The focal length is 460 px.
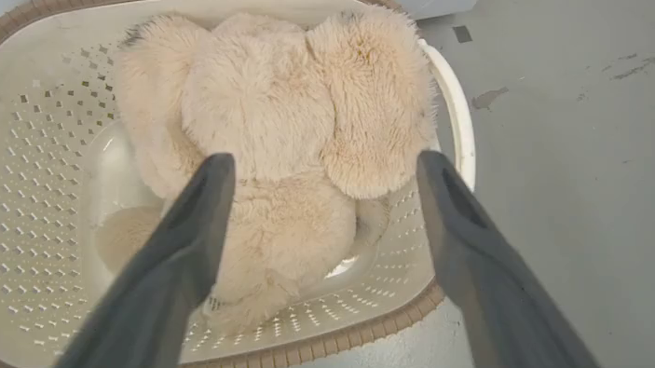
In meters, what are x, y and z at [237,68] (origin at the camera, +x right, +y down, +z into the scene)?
(-0.055, -0.069, 0.270)

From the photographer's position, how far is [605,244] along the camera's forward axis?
1.442 feet

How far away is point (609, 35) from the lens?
1.654 ft

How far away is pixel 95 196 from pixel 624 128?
0.530 meters

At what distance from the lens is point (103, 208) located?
0.402m

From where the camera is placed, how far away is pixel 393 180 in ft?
0.994

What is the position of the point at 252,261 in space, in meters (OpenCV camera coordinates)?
(-0.049, 0.050, 0.304)

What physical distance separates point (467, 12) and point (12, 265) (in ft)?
1.563

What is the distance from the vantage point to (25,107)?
32.2 cm

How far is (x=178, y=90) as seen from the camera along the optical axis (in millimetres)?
299

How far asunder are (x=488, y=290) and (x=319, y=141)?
23.3cm

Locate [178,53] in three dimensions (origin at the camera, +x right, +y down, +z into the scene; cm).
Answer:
(-10.0, -8.7, 29.8)

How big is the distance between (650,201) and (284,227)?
388 millimetres

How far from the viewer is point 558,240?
437mm

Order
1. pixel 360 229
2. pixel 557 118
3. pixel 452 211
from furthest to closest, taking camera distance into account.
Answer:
1. pixel 557 118
2. pixel 360 229
3. pixel 452 211

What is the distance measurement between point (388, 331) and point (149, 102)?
21.2 cm

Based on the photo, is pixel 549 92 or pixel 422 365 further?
pixel 549 92

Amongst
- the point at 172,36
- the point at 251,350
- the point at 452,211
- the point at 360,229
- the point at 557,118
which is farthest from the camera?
the point at 557,118

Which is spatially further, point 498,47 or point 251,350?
point 498,47

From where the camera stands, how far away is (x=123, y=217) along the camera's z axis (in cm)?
39.4

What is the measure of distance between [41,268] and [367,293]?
0.741 ft

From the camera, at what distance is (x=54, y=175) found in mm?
357

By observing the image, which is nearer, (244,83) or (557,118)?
(244,83)
